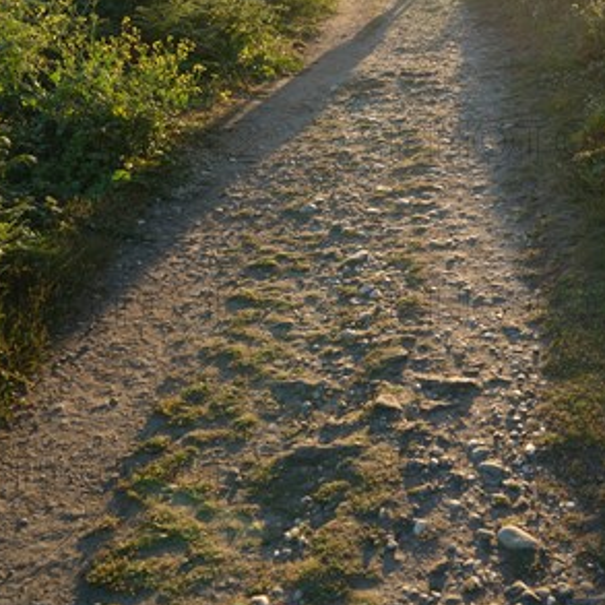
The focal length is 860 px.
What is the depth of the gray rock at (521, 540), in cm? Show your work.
Endpoints: (496, 534), (540, 545)
Physical size ≈ 25.1 cm
Size in pixels = sqrt((540 - 496)^2 + (545 - 534)^2) = 45 px
Depth = focal length * physical size / size in pixels = 860 * 25.1 / 45 = 479.7 cm
